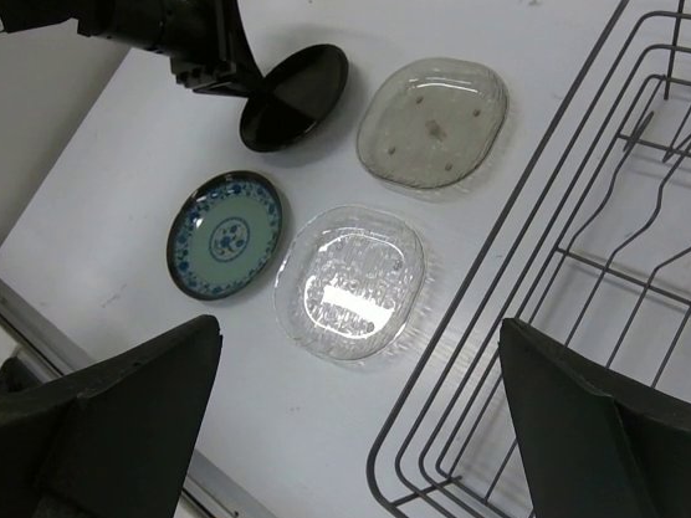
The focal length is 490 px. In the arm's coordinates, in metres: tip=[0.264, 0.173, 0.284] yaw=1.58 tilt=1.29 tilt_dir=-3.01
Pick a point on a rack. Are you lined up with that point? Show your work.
Rack: pixel (623, 249)
Spot straight below the gripper: (499, 414)
Gap right in the picture: about 0.107 m
Gap up in the picture: about 0.120 m
Picture right, in the arm's axes = (cos(yaw), sin(yaw)) = (cos(1.58), sin(1.58)) = (-0.009, 1.000)
Picture up, in the arm's axes = (-sin(yaw), cos(yaw)) = (-1.000, -0.009)
Move = gap right * picture right + gap up * picture up = 0.107 * (-0.009, 1.000) + 0.120 * (-1.000, -0.009) = (-0.121, 0.106) m
New position = tip + move = (0.264, 0.173) + (-0.121, 0.106) = (0.143, 0.279) m
Length of the move = sqrt((-0.121)^2 + 0.106^2) = 0.161 m
Lined up (within 0.02 m)? 0.161 >= 0.02, so no
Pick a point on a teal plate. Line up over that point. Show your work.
Teal plate: pixel (225, 230)
Spot straight below the gripper: (499, 414)
Gap right in the picture: about -0.279 m
Gap up in the picture: about 0.203 m
Picture right, in the arm's axes = (cos(yaw), sin(yaw)) = (cos(1.58), sin(1.58)) = (-0.009, 1.000)
Picture up, in the arm's axes = (-sin(yaw), cos(yaw)) = (-1.000, -0.009)
Move = gap right * picture right + gap up * picture up = -0.279 * (-0.009, 1.000) + 0.203 * (-1.000, -0.009) = (-0.200, -0.281) m
New position = tip + move = (0.264, 0.173) + (-0.200, -0.281) = (0.064, -0.108) m
Length of the move = sqrt((-0.200)^2 + (-0.281)^2) = 0.345 m
Lined up already (within 0.02 m)? 0.345 >= 0.02, so no
